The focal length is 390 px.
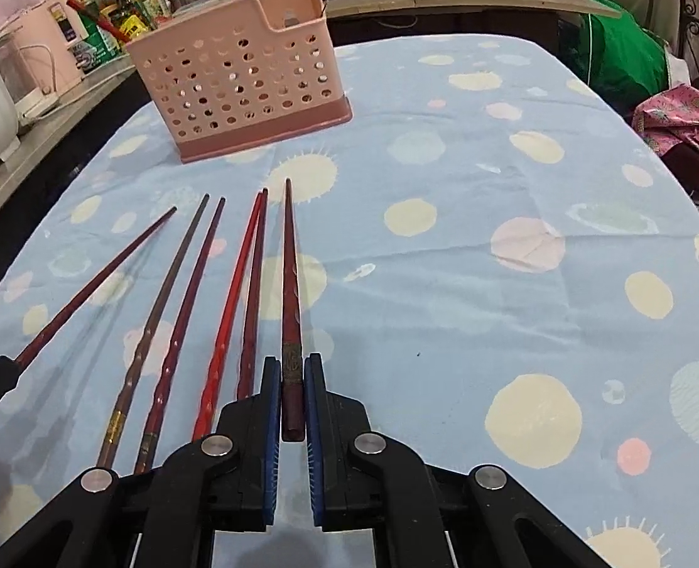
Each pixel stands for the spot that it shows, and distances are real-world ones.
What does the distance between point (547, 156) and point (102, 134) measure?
0.810 m

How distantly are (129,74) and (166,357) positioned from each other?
649 mm

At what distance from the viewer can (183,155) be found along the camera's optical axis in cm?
36.8

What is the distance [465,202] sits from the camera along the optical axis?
250 mm

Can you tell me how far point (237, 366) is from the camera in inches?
7.95

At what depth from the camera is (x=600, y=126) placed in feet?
0.945

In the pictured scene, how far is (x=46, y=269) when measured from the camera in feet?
0.981

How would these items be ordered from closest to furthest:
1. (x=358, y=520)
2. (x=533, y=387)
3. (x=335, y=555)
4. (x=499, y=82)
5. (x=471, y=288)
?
(x=358, y=520)
(x=335, y=555)
(x=533, y=387)
(x=471, y=288)
(x=499, y=82)

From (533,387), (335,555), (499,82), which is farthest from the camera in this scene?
(499,82)

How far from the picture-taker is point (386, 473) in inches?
2.61

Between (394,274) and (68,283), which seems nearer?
(394,274)

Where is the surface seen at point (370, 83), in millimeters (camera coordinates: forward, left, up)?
(404, -30, 227)

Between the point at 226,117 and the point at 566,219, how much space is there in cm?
30.3

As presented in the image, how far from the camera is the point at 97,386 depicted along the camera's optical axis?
0.673 ft

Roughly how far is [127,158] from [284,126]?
226 mm

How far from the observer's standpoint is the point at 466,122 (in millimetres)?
314

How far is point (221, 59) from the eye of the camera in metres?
0.287

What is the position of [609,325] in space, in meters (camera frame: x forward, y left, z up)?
(0.175, -0.141, -0.022)

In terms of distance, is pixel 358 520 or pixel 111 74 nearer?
pixel 358 520

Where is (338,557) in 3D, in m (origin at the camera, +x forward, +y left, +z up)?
(0.133, 0.000, -0.113)

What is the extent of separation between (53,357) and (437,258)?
0.919ft

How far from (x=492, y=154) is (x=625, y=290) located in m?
0.148

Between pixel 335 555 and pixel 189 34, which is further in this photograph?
pixel 189 34
